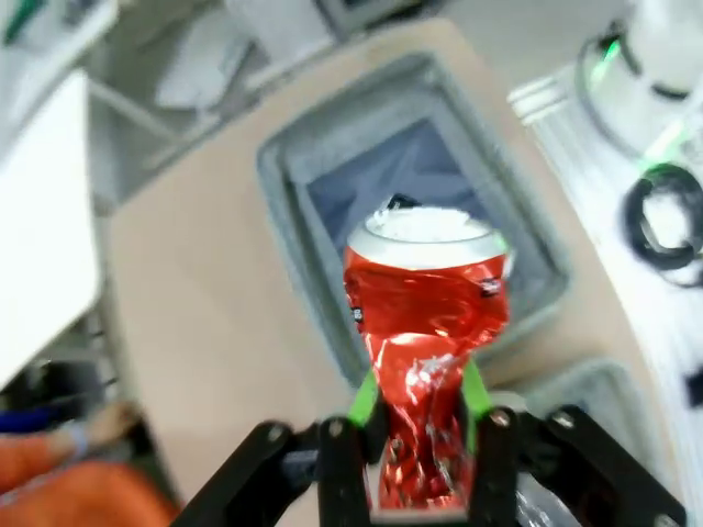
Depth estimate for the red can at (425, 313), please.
12 cm.
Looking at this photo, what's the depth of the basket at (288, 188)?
43 cm.
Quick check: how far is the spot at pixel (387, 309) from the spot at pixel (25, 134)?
117 cm.
